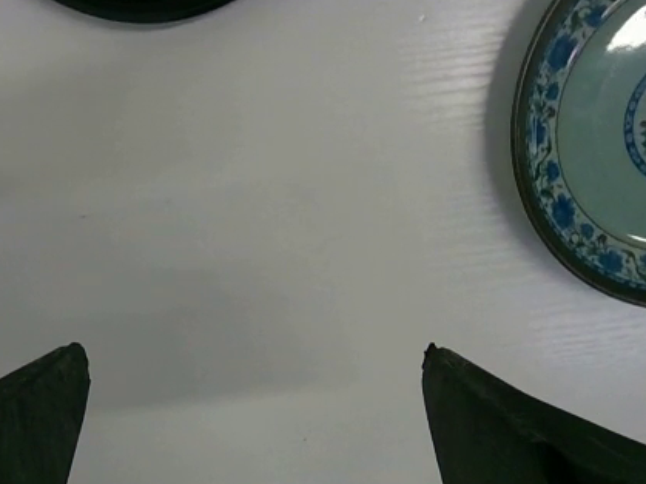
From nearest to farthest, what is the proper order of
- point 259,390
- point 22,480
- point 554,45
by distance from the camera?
point 22,480 < point 554,45 < point 259,390

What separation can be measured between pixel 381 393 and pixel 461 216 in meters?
0.087

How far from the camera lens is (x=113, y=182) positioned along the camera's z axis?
250mm

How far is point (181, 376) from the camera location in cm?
27.1

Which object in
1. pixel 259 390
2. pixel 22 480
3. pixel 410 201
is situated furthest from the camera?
pixel 259 390

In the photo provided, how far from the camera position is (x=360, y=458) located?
281mm

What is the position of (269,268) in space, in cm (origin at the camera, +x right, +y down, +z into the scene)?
(-2.3, 1.2, 25.9)

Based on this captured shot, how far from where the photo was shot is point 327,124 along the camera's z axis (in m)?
0.245

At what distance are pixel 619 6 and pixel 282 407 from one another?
0.209 metres

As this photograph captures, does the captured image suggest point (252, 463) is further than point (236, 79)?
Yes

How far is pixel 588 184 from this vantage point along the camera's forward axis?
24.7cm

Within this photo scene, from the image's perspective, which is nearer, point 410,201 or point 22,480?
point 22,480

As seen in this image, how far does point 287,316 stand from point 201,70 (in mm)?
108

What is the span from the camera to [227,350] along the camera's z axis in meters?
0.268

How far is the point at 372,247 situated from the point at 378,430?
0.289 ft

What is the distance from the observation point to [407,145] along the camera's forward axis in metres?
0.247

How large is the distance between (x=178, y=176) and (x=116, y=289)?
0.058 metres

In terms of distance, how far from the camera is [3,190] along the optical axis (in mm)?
251

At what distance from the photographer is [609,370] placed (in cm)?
27.0

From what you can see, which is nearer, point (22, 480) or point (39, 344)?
point (22, 480)

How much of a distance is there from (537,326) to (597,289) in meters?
0.031

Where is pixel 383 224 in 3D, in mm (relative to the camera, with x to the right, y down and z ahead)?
(24, -7, 254)

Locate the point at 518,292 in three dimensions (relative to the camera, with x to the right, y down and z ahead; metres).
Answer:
(0.083, 0.022, 0.261)
